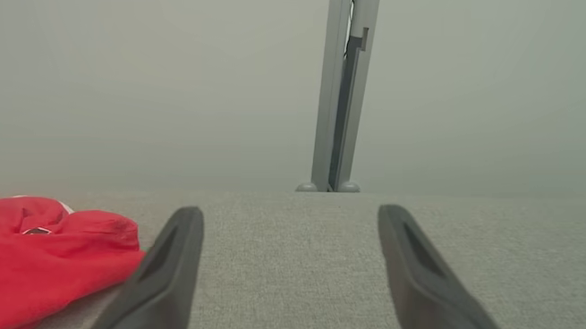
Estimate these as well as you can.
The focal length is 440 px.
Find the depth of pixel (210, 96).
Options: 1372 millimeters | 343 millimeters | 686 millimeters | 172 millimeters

686 millimeters

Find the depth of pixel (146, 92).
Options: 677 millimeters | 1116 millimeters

677 millimeters

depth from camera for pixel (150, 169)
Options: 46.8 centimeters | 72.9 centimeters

72.9 centimeters

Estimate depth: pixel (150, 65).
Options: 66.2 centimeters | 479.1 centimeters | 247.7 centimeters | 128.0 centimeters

66.2 centimeters

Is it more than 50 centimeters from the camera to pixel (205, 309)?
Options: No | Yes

No

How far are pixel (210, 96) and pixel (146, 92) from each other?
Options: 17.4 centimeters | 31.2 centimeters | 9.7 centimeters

9.7 centimeters

